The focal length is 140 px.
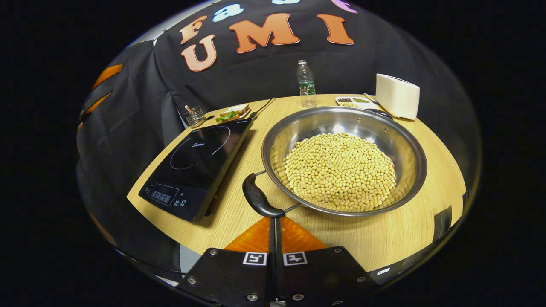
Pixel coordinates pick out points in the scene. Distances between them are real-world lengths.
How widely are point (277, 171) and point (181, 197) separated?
0.185 meters

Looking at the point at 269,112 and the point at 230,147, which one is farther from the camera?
the point at 269,112

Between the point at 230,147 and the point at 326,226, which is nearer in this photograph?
the point at 326,226

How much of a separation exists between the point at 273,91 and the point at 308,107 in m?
0.327

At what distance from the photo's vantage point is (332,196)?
0.193 meters

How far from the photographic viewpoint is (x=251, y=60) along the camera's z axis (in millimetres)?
575

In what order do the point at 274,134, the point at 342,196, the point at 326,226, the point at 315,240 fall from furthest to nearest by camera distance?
the point at 274,134 → the point at 342,196 → the point at 326,226 → the point at 315,240

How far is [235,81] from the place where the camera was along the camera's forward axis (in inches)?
26.90

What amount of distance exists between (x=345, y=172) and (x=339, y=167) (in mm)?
17

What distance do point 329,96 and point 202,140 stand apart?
60.5 centimetres

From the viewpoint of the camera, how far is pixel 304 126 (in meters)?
0.298

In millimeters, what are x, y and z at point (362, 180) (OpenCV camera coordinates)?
(151, 45, 194)

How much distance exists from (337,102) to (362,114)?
0.296 m

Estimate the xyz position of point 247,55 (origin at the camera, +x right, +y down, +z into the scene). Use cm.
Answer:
(-15.1, -64.2, 54.9)

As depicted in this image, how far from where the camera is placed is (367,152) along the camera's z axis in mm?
232

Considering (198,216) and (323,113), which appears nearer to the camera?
(198,216)

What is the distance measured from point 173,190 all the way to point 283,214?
8.98 inches

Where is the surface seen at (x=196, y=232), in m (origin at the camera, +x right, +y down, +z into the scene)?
(-0.145, 0.160, 0.186)

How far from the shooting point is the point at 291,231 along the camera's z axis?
10.6 centimetres

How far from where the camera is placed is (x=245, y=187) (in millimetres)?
166

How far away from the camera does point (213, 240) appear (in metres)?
0.173

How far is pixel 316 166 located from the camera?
246 mm

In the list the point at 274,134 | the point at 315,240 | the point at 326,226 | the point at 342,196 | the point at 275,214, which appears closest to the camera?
the point at 315,240
